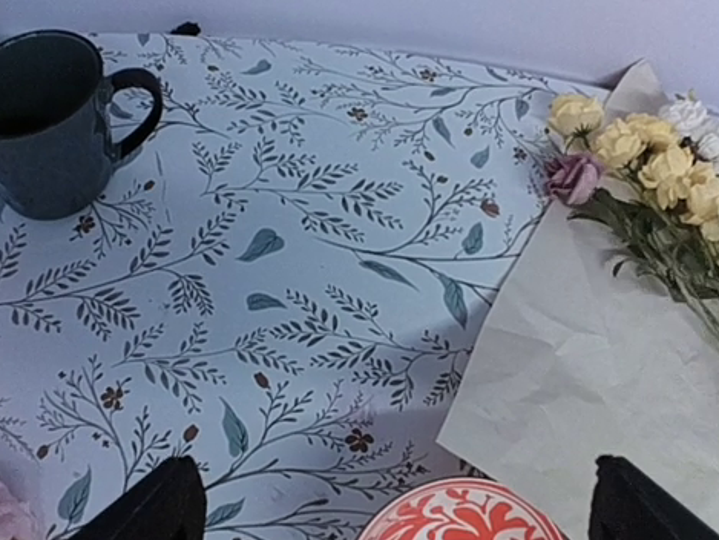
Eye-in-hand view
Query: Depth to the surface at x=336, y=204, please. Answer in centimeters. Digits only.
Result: 35.3
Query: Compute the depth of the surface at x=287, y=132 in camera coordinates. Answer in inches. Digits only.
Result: 14.7
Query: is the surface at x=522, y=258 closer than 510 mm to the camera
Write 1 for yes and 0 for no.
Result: 1
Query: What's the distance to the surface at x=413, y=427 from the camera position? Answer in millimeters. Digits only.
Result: 293
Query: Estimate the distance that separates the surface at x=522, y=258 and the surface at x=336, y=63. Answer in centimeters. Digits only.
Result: 22.5
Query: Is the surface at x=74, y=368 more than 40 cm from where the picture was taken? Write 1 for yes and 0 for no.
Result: 0
